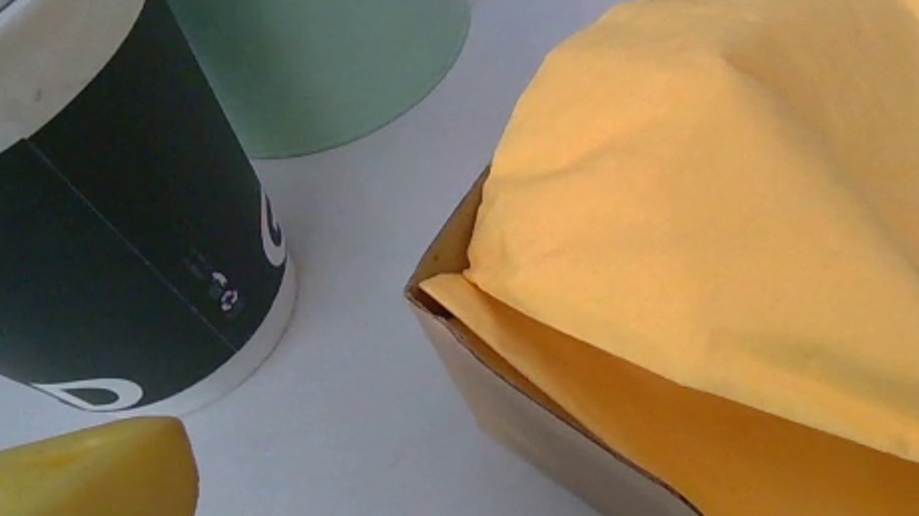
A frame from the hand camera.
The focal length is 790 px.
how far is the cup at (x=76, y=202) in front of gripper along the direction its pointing The cup at (x=76, y=202) is 2.0 inches ahead.
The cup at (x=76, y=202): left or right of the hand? From what I can see, left.
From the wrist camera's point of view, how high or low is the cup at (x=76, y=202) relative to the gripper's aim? Estimate: 0.3 inches up.
